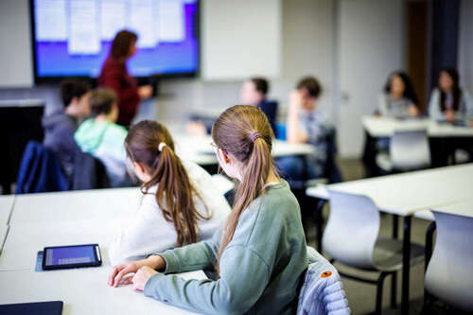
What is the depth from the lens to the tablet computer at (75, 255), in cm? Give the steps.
Opposite edges: (42, 259), (100, 254)
Actual size across the line of sight: about 20.1 cm
Size in pixels = sqrt((100 - 42)^2 + (259 - 254)^2) = 58 px
Focal length: about 560 px
Depth = focal length * actual size / size in pixels = 560 * 20.1 / 58 = 194.1 cm
